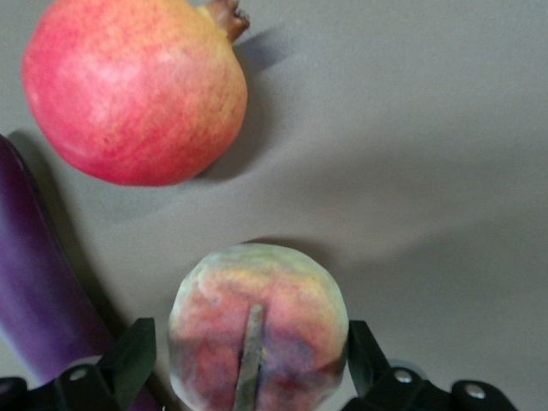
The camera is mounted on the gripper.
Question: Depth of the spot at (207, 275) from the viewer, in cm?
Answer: I'd estimate 13.4 centimeters.

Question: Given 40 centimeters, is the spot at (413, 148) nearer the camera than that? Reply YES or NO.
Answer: YES.

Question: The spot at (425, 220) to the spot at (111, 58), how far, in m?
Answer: Close to 0.151 meters.

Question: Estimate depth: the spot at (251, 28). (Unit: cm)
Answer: Close to 16.0 centimeters.

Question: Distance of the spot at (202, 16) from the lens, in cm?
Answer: Maybe 11.4 centimeters.

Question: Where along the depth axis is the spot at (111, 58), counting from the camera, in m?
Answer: About 0.098 meters from the camera.

